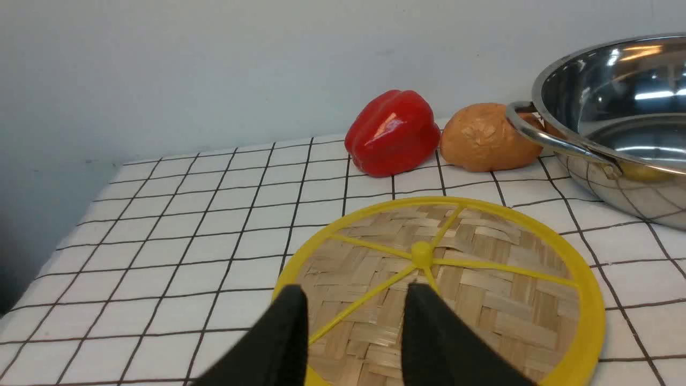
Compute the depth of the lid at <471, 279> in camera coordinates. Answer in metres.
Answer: That's 0.301 m.
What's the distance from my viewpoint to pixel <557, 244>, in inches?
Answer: Depth: 13.3 in.
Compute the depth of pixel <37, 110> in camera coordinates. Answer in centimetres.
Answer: Depth: 61.4 cm.
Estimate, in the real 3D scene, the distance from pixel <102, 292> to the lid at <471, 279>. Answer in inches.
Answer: Looks like 11.6 in.
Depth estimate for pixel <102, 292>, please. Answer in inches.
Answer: 15.6 in or so.
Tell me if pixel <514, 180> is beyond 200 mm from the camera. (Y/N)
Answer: Y
